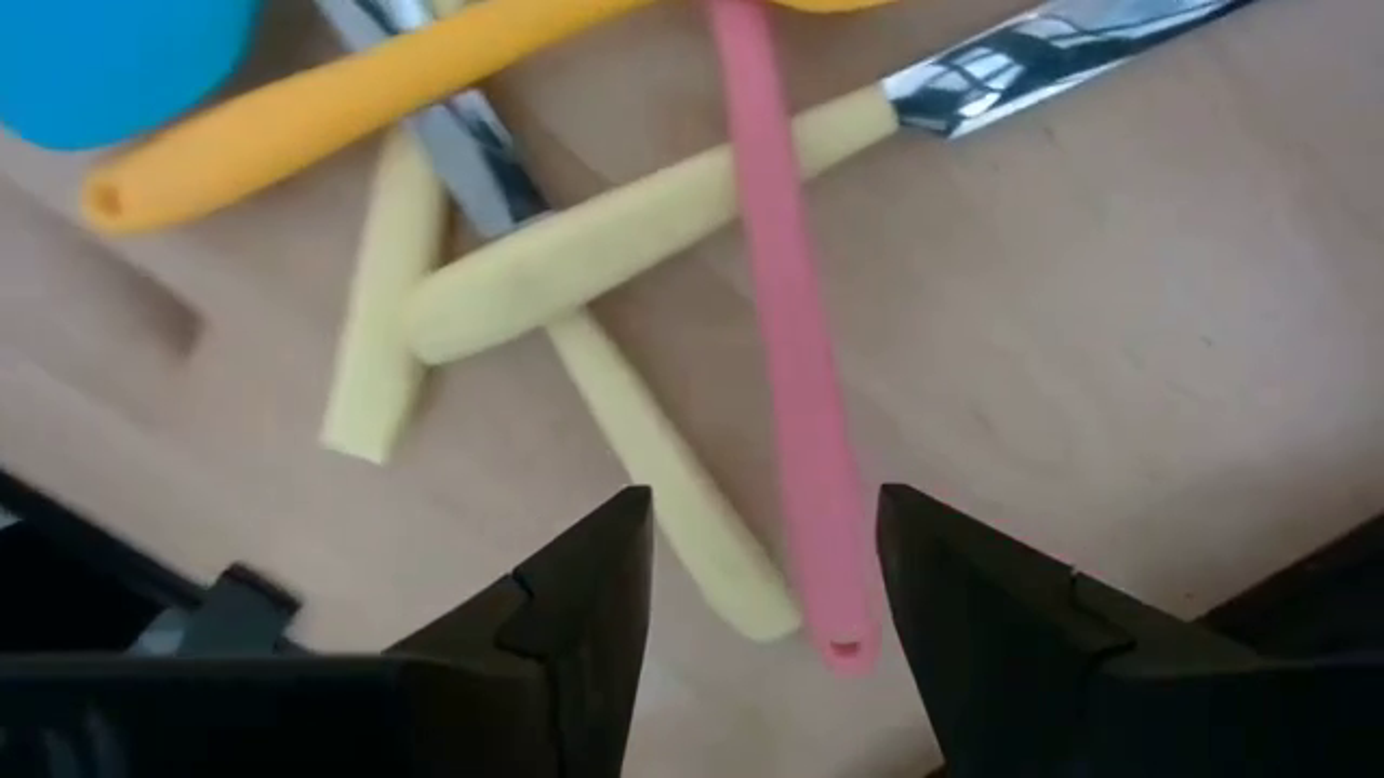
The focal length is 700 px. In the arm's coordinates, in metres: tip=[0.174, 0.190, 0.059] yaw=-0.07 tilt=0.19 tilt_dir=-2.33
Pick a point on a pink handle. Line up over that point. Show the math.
Pink handle: pixel (783, 370)
Going straight down, the gripper lands at: (771, 391)
Gap right in the image: about 0.002 m
Gap up in the image: about 0.004 m
Image right, in the arm's axes = (cos(yaw), sin(yaw)) = (cos(-0.07), sin(-0.07)) = (0.998, -0.070)
Image up, in the arm's axes = (-sin(yaw), cos(yaw)) = (0.070, 0.998)
Move = gap right * image right + gap up * image up = 0.002 * (0.998, -0.070) + 0.004 * (0.070, 0.998) = (0.002, 0.004) m
Target = tip + move = (0.174, 0.190) + (0.002, 0.004) = (0.176, 0.194) m
Length of the move = sqrt(0.002^2 + 0.004^2) = 0.004 m
Already lined up (within 0.02 m)? 0.004 < 0.02, so yes
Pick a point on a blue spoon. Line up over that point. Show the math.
Blue spoon: pixel (98, 52)
Going straight down, the gripper lands at: (771, 391)
Gap right in the image: about -0.130 m
Gap up in the image: about 0.061 m
Image right, in the arm's axes = (cos(yaw), sin(yaw)) = (cos(-0.07), sin(-0.07)) = (0.998, -0.070)
Image up, in the arm's axes = (-sin(yaw), cos(yaw)) = (0.070, 0.998)
Move = gap right * image right + gap up * image up = -0.130 * (0.998, -0.070) + 0.061 * (0.070, 0.998) = (-0.125, 0.070) m
Target = tip + move = (0.174, 0.190) + (-0.125, 0.070) = (0.049, 0.260) m
Length of the move = sqrt((-0.125)^2 + 0.070^2) = 0.143 m
Already lined up (within 0.02 m)? 0.143 >= 0.02, so no
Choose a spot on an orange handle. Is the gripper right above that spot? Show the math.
Orange handle: pixel (325, 98)
Going straight down, the gripper lands at: (771, 391)
Gap right in the image: about -0.088 m
Gap up in the image: about 0.053 m
Image right, in the arm's axes = (cos(yaw), sin(yaw)) = (cos(-0.07), sin(-0.07)) = (0.998, -0.070)
Image up, in the arm's axes = (-sin(yaw), cos(yaw)) = (0.070, 0.998)
Move = gap right * image right + gap up * image up = -0.088 * (0.998, -0.070) + 0.053 * (0.070, 0.998) = (-0.084, 0.059) m
Target = tip + move = (0.174, 0.190) + (-0.084, 0.059) = (0.090, 0.249) m
Length of the move = sqrt((-0.084)^2 + 0.059^2) = 0.103 m
Lined up (within 0.02 m)? 0.103 >= 0.02, so no
